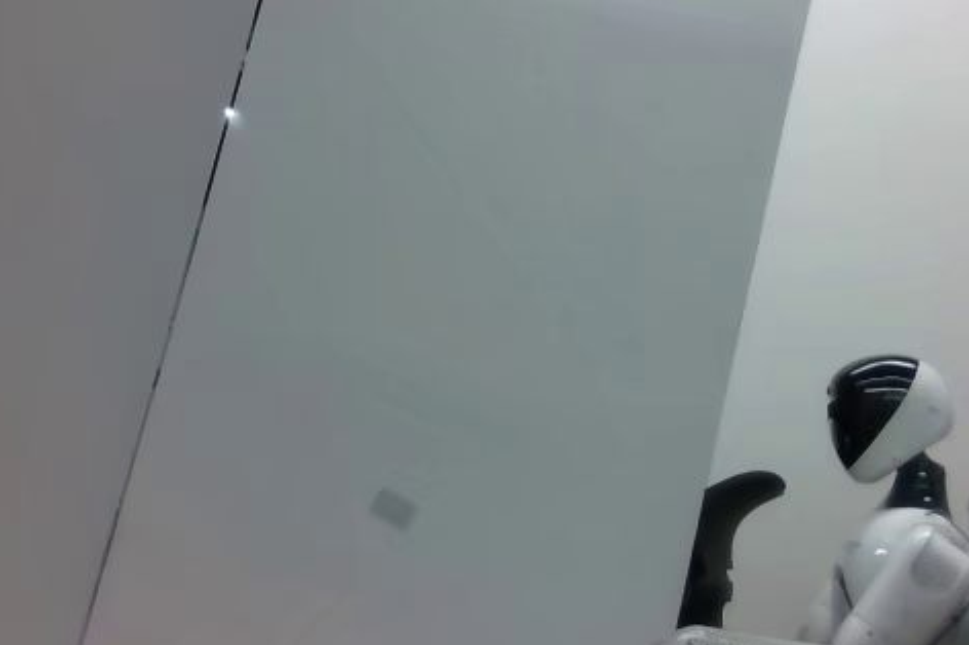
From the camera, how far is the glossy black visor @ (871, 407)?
The depth is 206.1 cm.
